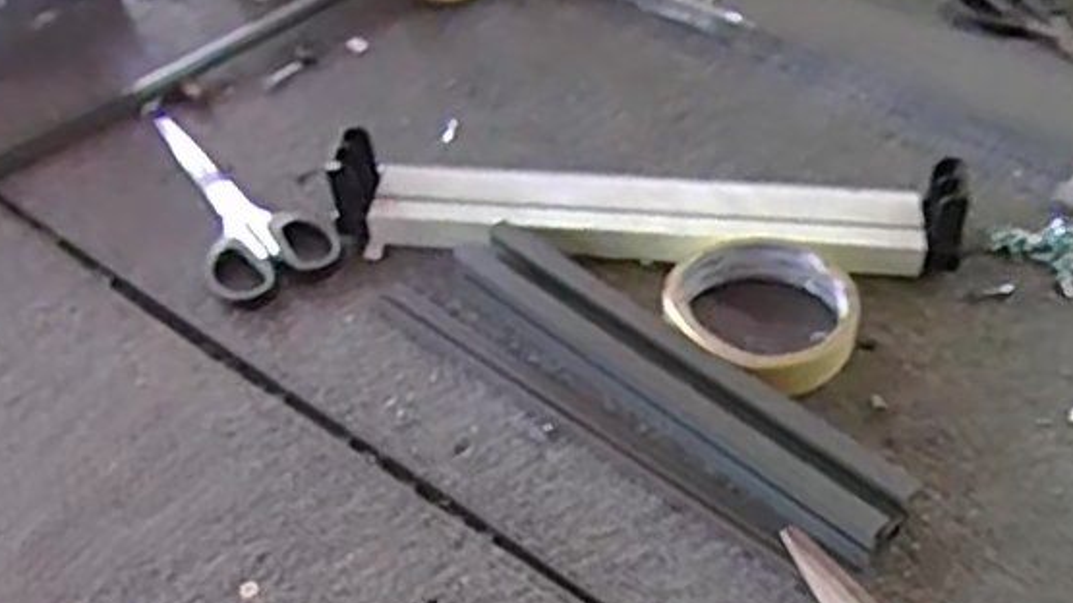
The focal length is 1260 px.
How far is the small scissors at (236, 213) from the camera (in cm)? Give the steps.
Opposite edges: (150, 117), (343, 252)
Physical size across the view ≈ 12.3 cm
Apparent size = √((343 - 150)² + (252 - 117)²) = 236 px
Depth = focal length · physical size / apparent size = 1260 · 12.3 / 236 = 65.7 cm
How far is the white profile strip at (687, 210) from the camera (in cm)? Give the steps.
Opposite edges: (330, 190), (966, 222)
Physical size across the view ≈ 31.5 cm
Apparent size = √((966 - 330)² + (222 - 190)²) = 637 px
Depth = focal length · physical size / apparent size = 1260 · 31.5 / 637 = 62.3 cm
